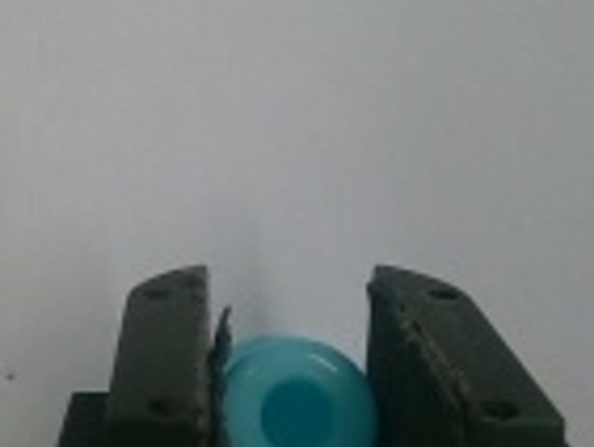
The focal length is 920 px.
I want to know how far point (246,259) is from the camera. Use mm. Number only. 141
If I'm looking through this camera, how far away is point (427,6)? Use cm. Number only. 15.8
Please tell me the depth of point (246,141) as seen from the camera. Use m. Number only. 0.147
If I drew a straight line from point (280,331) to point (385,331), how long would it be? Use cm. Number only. 4.8
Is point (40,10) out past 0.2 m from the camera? No.
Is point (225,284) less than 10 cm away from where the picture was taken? No.
